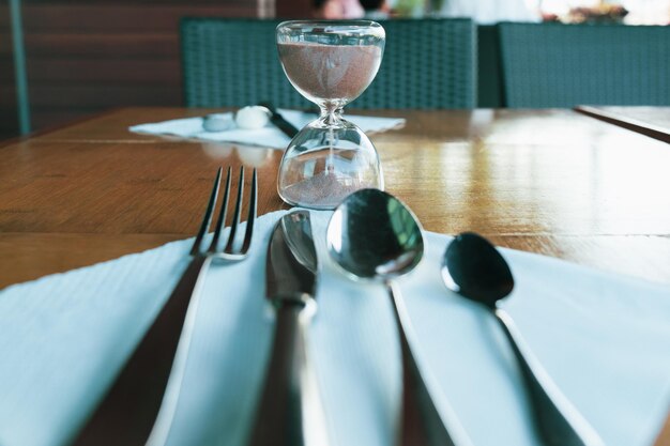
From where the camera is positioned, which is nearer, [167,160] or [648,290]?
[648,290]

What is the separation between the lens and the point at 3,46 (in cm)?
259

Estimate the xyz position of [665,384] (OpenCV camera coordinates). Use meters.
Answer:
(0.11, 0.06, 0.23)

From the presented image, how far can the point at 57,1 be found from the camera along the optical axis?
8.48 ft

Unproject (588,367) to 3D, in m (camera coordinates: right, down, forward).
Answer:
(0.09, 0.05, 0.23)

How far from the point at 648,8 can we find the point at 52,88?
14.8 feet

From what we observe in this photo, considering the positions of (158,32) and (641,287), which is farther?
(158,32)

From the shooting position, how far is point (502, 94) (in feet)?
4.36

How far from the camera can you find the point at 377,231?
33 centimetres

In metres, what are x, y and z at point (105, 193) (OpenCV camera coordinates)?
(-0.17, -0.02, 0.49)

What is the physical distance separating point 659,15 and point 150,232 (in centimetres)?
556

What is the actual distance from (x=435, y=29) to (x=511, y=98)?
0.22 metres

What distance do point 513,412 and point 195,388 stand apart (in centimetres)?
10

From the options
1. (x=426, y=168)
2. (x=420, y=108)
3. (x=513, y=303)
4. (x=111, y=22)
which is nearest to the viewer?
(x=513, y=303)

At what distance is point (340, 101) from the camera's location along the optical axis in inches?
19.3

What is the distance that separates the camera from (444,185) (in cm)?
53

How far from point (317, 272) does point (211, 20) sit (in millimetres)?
1050

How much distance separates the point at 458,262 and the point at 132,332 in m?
0.15

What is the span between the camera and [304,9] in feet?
12.3

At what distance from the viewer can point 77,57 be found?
8.67 ft

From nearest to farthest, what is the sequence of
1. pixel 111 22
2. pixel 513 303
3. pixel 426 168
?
1. pixel 513 303
2. pixel 426 168
3. pixel 111 22

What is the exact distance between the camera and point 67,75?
2.67 metres

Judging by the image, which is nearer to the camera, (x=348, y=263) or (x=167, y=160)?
(x=348, y=263)
